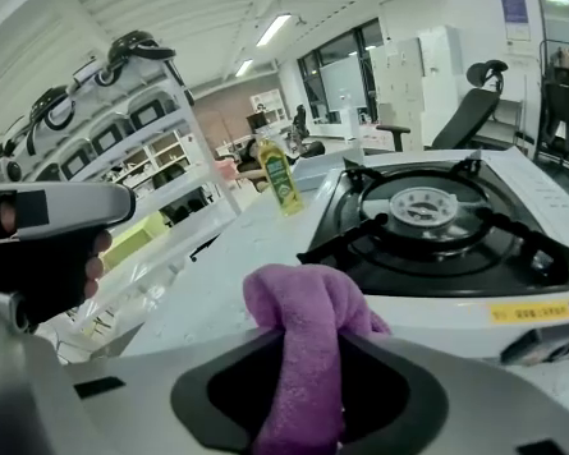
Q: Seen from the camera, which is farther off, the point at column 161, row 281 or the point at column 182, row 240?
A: The point at column 161, row 281
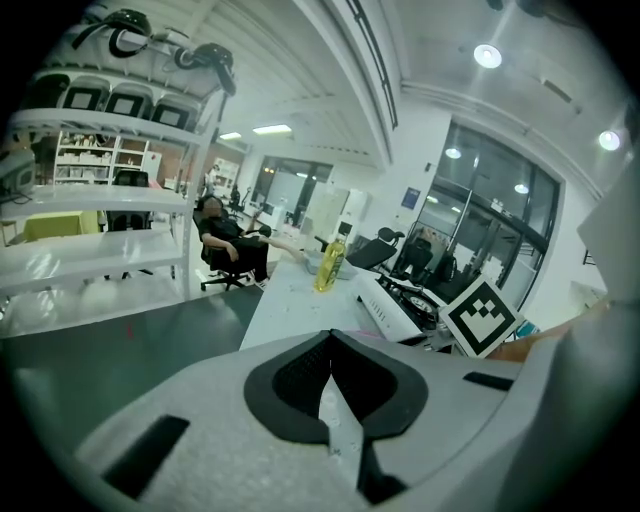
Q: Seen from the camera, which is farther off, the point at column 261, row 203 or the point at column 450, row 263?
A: The point at column 261, row 203
